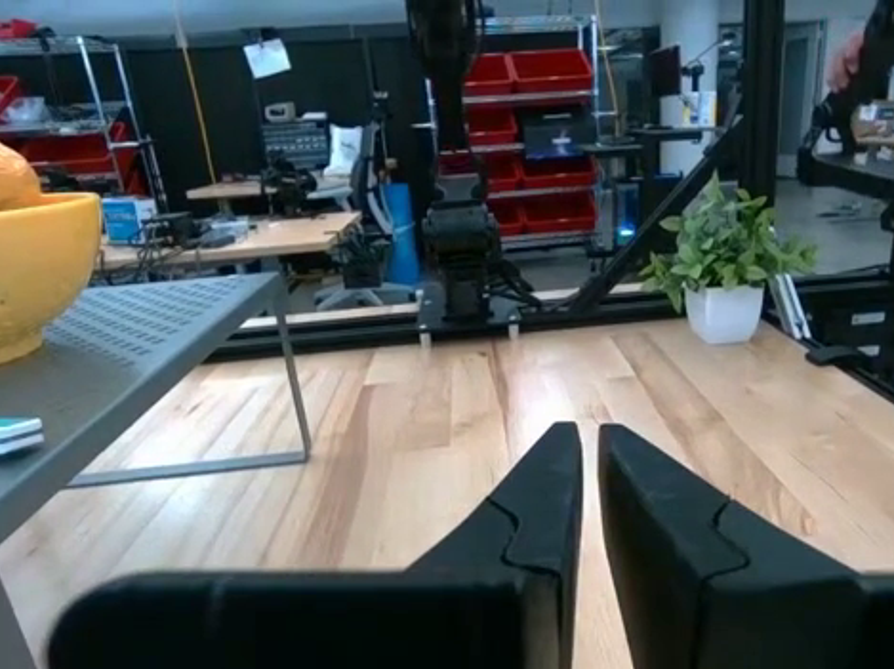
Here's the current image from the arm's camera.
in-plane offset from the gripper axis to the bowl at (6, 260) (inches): left 9.2 and up 0.1
